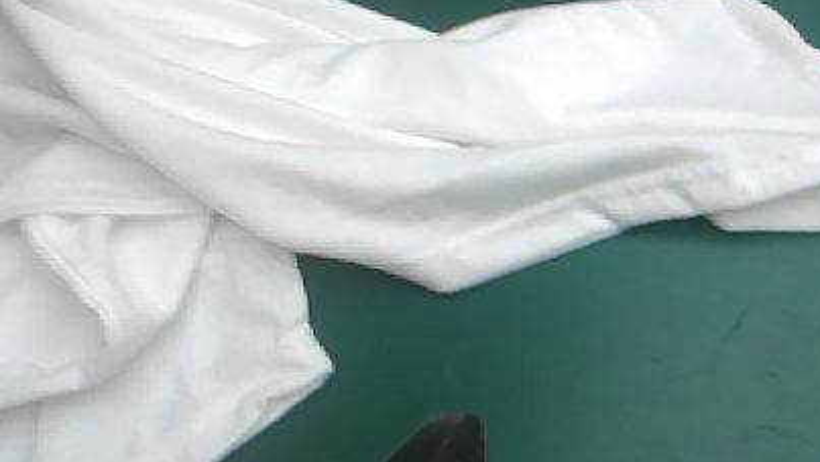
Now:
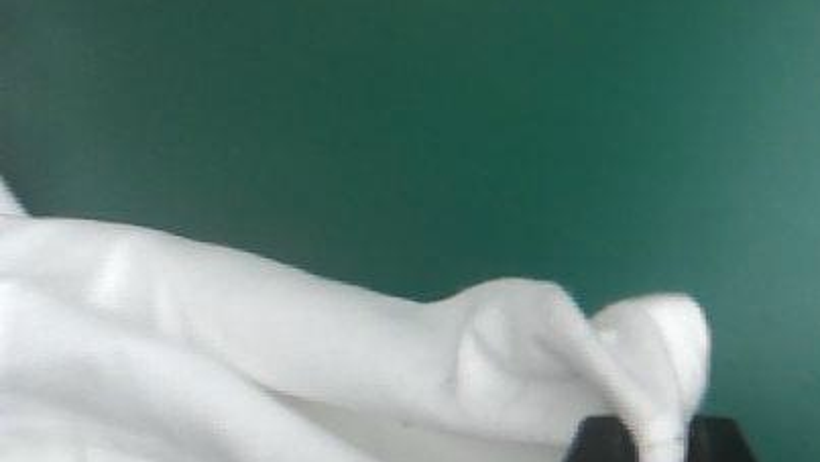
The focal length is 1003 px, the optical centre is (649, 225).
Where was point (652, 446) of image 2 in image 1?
moved
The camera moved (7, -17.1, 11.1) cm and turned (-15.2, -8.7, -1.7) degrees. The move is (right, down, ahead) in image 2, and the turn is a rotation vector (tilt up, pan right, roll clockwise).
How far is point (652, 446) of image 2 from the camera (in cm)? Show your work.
Same point in image 1: it moved, so can't triangulate
Depth by eye ≈ 11.1 cm
